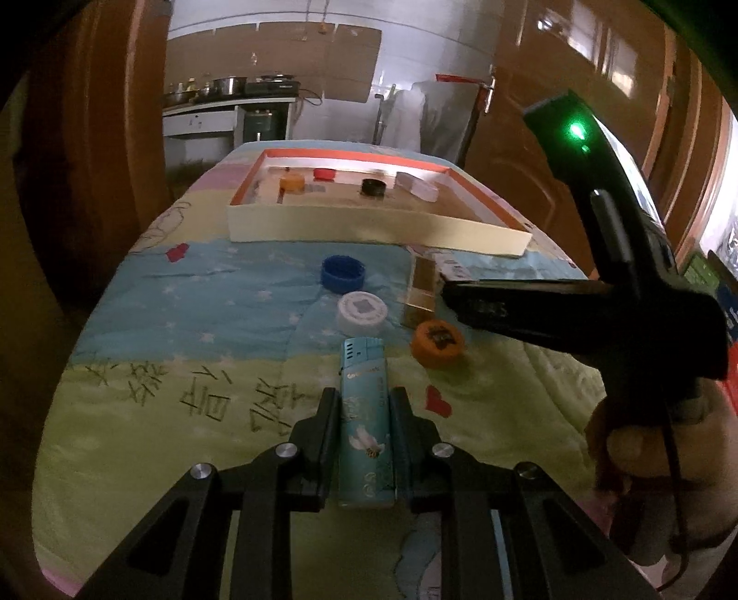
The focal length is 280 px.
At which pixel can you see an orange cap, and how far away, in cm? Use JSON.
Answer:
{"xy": [437, 344], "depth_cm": 15.2}

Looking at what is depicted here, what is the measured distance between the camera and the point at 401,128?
48.68 inches

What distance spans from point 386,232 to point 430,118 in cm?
188.0

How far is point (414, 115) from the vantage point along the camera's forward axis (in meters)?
1.181

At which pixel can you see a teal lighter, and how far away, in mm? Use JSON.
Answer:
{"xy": [367, 416], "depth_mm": 109}

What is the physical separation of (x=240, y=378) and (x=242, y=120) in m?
1.800

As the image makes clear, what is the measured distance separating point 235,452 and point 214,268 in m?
0.133

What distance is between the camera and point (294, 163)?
36.0cm

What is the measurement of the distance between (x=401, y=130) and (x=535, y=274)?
4.536 feet

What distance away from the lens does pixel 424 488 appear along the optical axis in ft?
0.211

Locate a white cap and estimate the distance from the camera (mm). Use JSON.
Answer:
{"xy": [362, 314], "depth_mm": 159}

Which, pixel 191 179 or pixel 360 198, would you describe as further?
pixel 191 179

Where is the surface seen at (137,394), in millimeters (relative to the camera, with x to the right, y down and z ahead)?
(-115, 36, 104)

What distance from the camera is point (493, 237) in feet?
0.825

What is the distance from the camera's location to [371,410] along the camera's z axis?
0.364ft

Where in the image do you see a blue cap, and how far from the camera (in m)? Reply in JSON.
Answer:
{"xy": [344, 275], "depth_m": 0.192}

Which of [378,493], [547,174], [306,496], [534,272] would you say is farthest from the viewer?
[547,174]

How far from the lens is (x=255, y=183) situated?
0.284m

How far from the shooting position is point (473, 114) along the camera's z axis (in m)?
0.956

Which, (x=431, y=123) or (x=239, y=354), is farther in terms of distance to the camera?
(x=431, y=123)

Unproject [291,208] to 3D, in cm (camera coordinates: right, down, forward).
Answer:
(-5.7, -8.7, 19.9)
